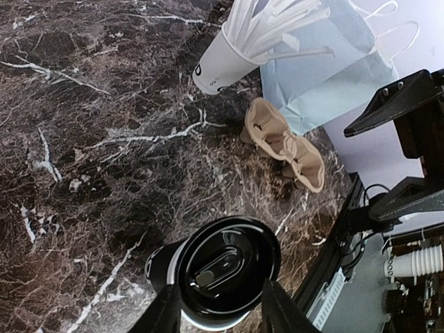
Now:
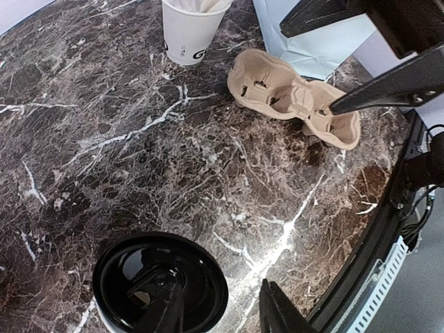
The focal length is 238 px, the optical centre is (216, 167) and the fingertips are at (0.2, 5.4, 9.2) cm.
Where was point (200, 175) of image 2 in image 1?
[210, 190]
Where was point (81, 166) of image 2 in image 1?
[106, 154]
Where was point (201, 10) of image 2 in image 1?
[247, 56]
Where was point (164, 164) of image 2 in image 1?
[183, 173]
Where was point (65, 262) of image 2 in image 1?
[72, 249]
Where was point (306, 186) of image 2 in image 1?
[281, 215]
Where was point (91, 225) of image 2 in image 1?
[108, 214]
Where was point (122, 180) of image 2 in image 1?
[145, 178]
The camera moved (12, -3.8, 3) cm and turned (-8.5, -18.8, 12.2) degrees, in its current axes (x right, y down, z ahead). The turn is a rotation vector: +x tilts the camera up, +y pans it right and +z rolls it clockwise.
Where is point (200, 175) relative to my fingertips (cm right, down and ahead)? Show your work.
In image 1: (210, 190)
Lens distortion: small
With the camera's turn undone = (210, 190) rotated by (8.5, 18.8, -12.2) degrees = (291, 147)
Shift in x = 291 − 200 = 91 px
Pixels from centre = 291 − 216 = 75 px
Depth = (focal length × move right − pixels from centre × move ahead) / shift = (238 × 12 − 75 × 3) / 91 = (2856 − 225) / 91 = 2631 / 91 = 28.9 cm
Right of the camera = (x − centre x) × depth / focal length = (200 − 216) × 28.9 / 238 = -1.9 cm
Down from the camera = (y − centre y) × depth / focal length = (175 − 167) × 28.9 / 238 = 1.0 cm
Offset = (right, down, depth) − fingertips = (-1.9, 1.0, 28.9) − (0.2, 5.4, 9.2) = (-2.1, -4.4, 19.7) cm
Would closing now pinch that exact spot? no
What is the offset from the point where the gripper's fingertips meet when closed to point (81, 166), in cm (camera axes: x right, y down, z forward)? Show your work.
In image 1: (106, 154)
Lens distortion: too large to triangulate
Depth ≈ 26.0 cm
Right of the camera ≈ -16.5 cm
Down from the camera ≈ -0.1 cm
Offset = (right, down, depth) − fingertips = (-16.5, -0.1, 26.0) − (0.2, 5.4, 9.2) = (-16.7, -5.5, 16.8) cm
Would closing now pinch that exact spot? no
